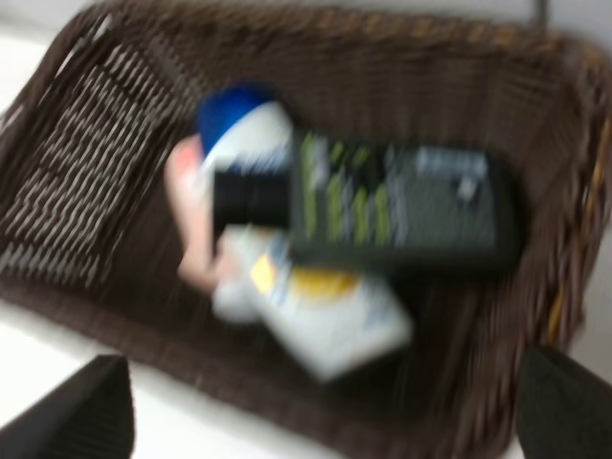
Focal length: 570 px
Prompt: depth from camera for pixel (128, 415)
Response: 11.8 cm

Prompt: Pixel (39, 241) is how far from the camera?
Response: 39.7 cm

Prompt: Please report the distance between the lens and pixel (154, 412).
Response: 35.2 cm

Prompt: Which sits in front relative to the camera, pixel (52, 229) or pixel (234, 439)?
Response: pixel (234, 439)

Prompt: Say the depth of pixel (298, 26).
Response: 34.7 cm

Prompt: What is the direct line distance between pixel (52, 229) and pixel (234, 439)?
Response: 19.4 cm

